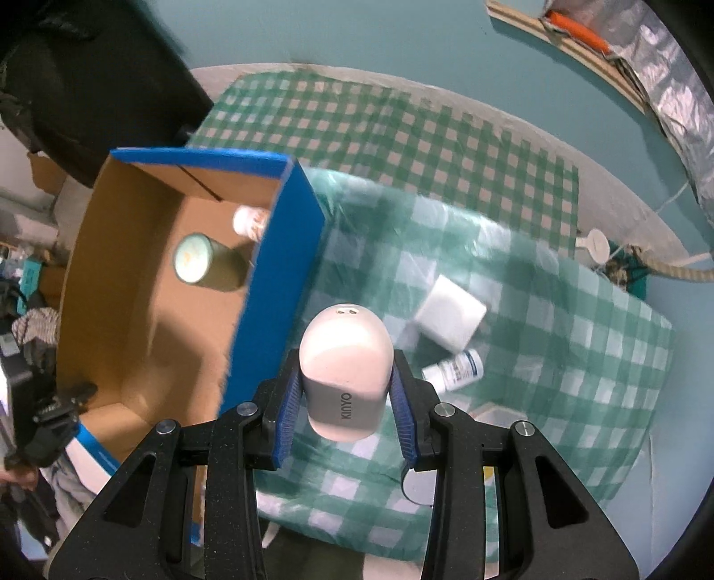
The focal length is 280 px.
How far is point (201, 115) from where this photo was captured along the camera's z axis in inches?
35.27

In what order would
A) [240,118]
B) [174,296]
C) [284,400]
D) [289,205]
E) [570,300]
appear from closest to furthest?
1. [284,400]
2. [289,205]
3. [570,300]
4. [174,296]
5. [240,118]

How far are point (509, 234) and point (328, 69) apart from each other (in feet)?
2.372

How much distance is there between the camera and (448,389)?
0.665ft

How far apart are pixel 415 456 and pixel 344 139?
2.280 feet

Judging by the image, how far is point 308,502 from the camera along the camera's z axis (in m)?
0.220

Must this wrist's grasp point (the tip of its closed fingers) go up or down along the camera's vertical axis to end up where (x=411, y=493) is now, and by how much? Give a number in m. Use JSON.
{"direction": "down", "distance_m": 0.143}

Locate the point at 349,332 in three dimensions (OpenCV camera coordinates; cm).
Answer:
(0.1, 1.7, 10.2)

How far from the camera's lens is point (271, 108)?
2.197ft

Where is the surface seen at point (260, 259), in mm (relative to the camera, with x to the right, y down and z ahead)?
(-45, -15, 142)

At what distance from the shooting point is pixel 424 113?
0.588 metres

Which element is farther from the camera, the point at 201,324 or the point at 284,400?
the point at 201,324

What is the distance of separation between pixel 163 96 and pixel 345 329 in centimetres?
113.0

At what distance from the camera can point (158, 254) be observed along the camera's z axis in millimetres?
269

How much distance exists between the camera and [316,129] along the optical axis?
0.644m

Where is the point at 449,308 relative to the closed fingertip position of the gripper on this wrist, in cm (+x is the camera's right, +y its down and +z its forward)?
(8.1, -2.0, 7.7)

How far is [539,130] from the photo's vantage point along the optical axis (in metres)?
0.508

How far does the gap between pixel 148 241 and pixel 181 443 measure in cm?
30.0

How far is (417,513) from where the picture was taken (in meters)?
0.207

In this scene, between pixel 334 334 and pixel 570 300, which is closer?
pixel 334 334

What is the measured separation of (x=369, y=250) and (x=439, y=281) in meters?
0.069

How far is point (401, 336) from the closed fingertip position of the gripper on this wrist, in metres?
0.115

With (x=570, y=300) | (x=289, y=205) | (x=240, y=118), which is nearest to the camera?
(x=289, y=205)

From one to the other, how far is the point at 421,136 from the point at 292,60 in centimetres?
46.4

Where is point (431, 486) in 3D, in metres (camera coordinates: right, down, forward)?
(0.076, 0.176, 0.188)

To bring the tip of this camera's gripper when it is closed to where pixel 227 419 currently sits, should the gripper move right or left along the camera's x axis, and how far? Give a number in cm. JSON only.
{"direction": "left", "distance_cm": 3.6}
